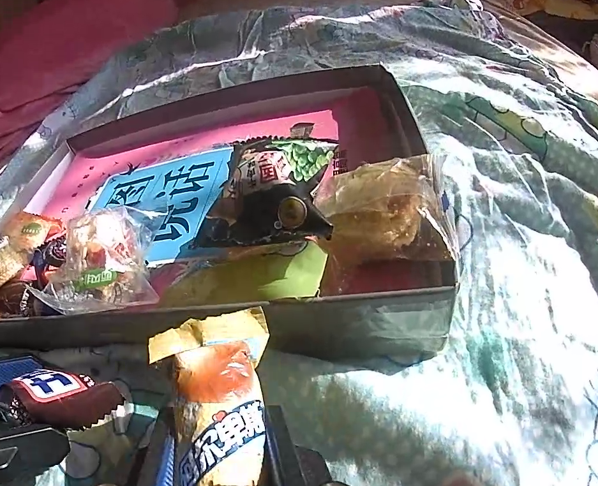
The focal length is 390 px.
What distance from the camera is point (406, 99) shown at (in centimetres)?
22.9

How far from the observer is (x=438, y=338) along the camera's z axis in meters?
0.14

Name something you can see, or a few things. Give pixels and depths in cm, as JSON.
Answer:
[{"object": "yellow snack packet", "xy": [228, 446], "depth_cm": 8.7}, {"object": "bed", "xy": [515, 229], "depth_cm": 18.4}]

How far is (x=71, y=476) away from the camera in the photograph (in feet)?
0.41

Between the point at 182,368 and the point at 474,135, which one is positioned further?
the point at 474,135

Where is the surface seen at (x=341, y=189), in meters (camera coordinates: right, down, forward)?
(0.017, -0.021, 0.156)

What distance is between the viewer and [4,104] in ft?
1.77

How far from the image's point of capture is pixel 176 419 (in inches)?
3.83

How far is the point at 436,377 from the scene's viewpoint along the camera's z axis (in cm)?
14.1

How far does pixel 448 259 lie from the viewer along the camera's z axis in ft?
0.43

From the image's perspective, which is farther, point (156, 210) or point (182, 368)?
point (156, 210)

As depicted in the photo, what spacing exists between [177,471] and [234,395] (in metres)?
0.03

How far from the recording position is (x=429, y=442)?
0.11 metres

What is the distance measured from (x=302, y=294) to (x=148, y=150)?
0.25 m

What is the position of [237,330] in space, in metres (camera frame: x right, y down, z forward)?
(-0.019, 0.027, 0.120)

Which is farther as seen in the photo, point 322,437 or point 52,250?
point 52,250

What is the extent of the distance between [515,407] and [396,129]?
0.18 metres

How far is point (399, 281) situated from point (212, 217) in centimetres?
7.6
